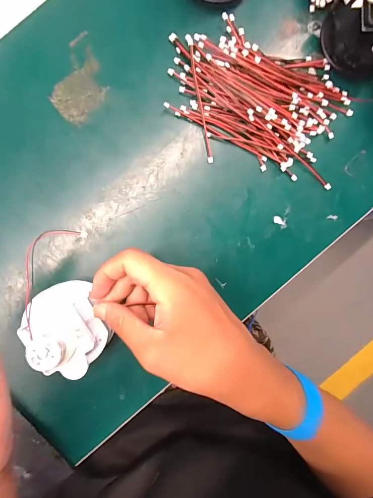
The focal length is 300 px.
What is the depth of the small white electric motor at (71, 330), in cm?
24.2
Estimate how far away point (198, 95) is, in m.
0.278
